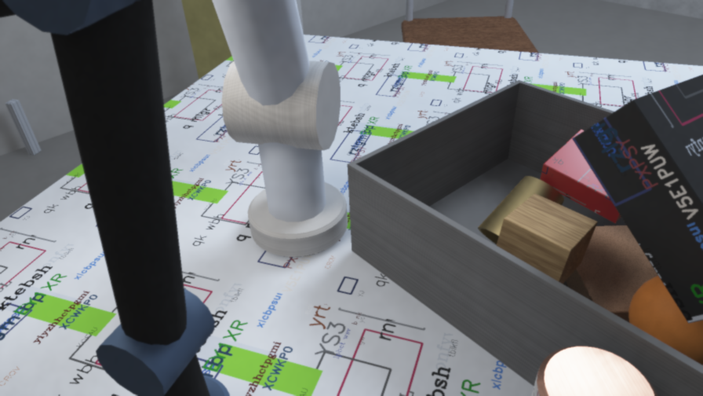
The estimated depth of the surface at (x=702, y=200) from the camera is 14 inches.
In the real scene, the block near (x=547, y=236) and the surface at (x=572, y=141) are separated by 6 inches, point to point.
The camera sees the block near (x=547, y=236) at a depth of 18 inches.
